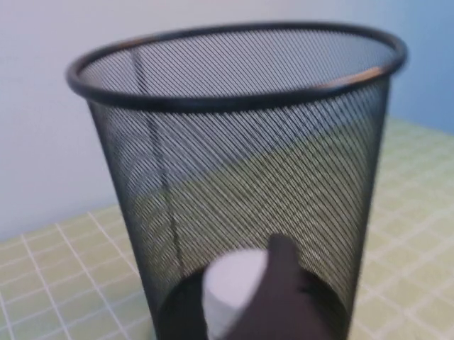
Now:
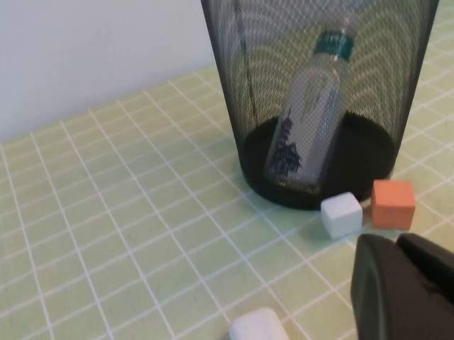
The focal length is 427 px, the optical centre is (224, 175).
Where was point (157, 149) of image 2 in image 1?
[56, 305]
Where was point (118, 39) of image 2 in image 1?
[32, 166]
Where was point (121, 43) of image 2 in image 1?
[35, 171]
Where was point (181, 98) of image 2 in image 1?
[100, 236]
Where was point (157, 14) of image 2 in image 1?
[81, 142]
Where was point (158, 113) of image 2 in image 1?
[68, 255]
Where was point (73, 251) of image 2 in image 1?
out of view
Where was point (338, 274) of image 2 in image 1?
out of view
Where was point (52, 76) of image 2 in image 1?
out of view
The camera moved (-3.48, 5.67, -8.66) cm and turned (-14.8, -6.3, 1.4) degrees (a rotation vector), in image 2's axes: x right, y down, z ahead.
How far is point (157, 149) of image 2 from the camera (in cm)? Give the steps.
Match in image 1: (56, 305)
Lens distortion: small
With the camera's turn undone = (56, 305) rotated by (14.8, 6.3, -1.4) degrees = (116, 192)
Disparity in y = 192 - 149 = 43 px
Pixels from centre = 192 - 175 = 17 px
Depth = (focal length × move down - pixels from centre × move ahead) / disparity = (427 × 5.67 - 17 × (-8.66)) / 43 = (2421.09 - (-147.22)) / 43 = 2568.31 / 43 = 59.7 cm
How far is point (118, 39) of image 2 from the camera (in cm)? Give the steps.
Match in image 1: (32, 166)
Lens distortion: small
With the camera's turn undone = (32, 166) rotated by (14.8, 6.3, -1.4) degrees = (79, 59)
Disparity in x = 79 - 118 = -39 px
Pixels from centre = 79 - 224 = -145 px
Depth = (focal length × move right - pixels from centre × move ahead) / disparity = (427 × (-3.48) - (-145) × (-8.66)) / (-39) = (-1485.96 - 1255.7) / (-39) = -2741.66 / (-39) = 70.3 cm
